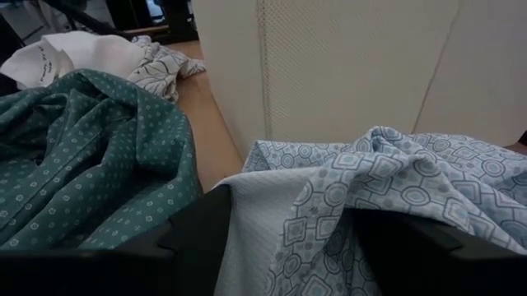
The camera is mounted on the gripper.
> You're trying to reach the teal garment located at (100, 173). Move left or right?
left
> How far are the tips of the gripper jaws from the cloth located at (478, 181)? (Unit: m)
about 0.063 m
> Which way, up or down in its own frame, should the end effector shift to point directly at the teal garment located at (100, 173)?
down
